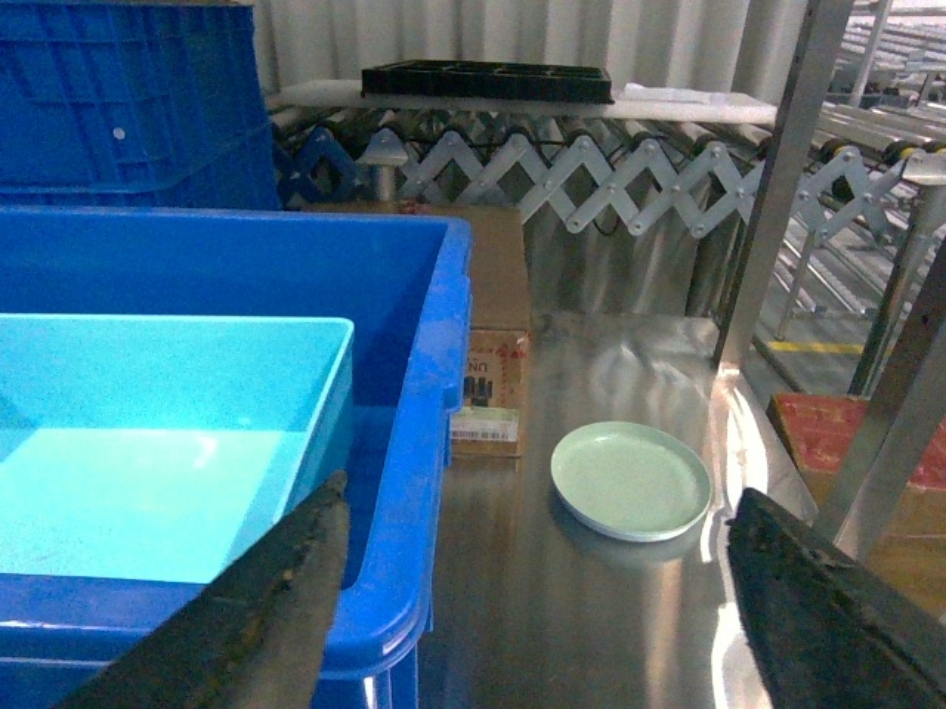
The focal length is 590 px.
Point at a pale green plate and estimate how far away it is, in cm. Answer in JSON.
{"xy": [631, 480], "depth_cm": 73.7}
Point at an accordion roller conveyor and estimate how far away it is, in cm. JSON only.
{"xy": [591, 177], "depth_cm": 120.9}
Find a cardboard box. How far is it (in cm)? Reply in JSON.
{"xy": [489, 355], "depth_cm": 70.0}
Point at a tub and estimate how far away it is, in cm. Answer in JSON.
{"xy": [161, 430], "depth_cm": 49.7}
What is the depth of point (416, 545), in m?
0.178
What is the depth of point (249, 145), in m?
0.900
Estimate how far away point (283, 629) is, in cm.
7.3
